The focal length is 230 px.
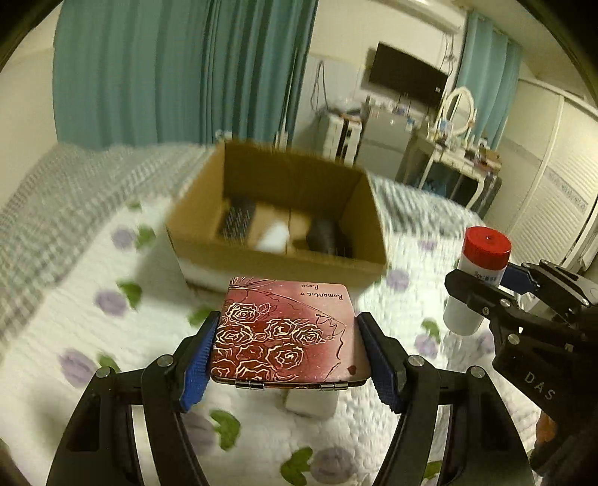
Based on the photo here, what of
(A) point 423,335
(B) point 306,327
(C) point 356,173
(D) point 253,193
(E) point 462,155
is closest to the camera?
(B) point 306,327

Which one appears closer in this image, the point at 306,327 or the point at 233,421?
the point at 306,327

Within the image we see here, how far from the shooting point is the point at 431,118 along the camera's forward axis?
159.7 cm

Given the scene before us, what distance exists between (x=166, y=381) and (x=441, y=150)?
2100mm

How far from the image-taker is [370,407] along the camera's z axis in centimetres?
20.8

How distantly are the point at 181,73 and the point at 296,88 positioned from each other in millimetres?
1007

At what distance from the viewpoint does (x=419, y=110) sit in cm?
159.5

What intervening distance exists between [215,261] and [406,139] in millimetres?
1936

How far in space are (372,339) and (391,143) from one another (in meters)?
1.925

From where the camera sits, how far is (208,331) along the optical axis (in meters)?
0.091

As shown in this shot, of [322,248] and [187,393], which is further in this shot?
[322,248]

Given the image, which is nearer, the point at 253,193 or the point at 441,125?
the point at 253,193

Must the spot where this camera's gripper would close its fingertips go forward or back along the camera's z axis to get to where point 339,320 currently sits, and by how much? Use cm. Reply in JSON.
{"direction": "back", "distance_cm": 2.5}

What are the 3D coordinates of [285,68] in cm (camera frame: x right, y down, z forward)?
(-4.1, -166.7, 154.4)

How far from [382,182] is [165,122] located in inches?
61.04

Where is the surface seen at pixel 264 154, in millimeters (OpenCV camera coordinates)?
(-37, -145, 309)

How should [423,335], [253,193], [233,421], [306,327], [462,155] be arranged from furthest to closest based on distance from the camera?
1. [462,155]
2. [253,193]
3. [423,335]
4. [233,421]
5. [306,327]

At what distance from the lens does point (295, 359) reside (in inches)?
3.45

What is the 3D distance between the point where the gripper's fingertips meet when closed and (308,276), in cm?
8.5

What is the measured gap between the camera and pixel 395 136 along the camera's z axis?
152.9cm

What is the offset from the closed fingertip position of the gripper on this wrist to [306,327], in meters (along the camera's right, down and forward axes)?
(0.007, -0.002, -0.029)

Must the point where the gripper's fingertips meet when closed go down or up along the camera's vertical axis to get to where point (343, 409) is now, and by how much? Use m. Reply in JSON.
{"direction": "down", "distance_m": 0.132}

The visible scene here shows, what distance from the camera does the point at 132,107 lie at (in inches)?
33.67

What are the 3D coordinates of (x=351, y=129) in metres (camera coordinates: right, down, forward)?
(0.459, -0.945, 1.501)

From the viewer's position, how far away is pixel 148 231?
291 mm

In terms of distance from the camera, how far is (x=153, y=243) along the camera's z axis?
0.284 meters

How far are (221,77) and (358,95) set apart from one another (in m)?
1.253
